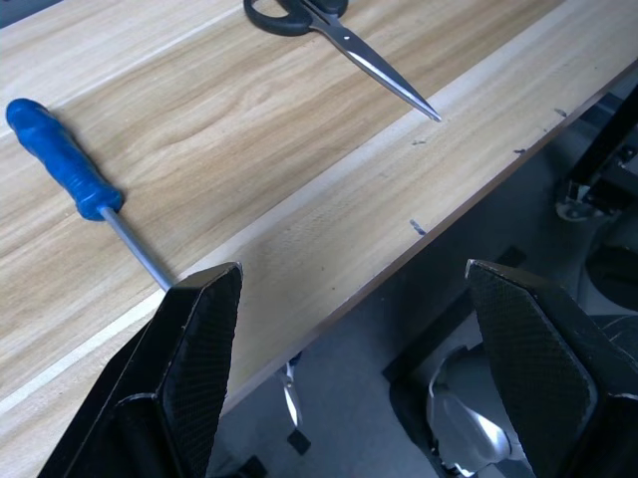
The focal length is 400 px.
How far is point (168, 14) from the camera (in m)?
0.264
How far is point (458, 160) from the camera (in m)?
0.188
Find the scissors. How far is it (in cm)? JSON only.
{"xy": [309, 15], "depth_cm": 23.9}
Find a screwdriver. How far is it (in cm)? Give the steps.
Position in the image: (41, 133)
Opposite edges: (76, 206), (106, 181)
Apparent span = √((106 - 76)² + (206 - 181)²) = 39 px
Real span ≈ 1.7 cm
Depth = focal length × real span / apparent span = 400 × 1.7 / 39 = 17.4 cm
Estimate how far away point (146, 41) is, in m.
0.251
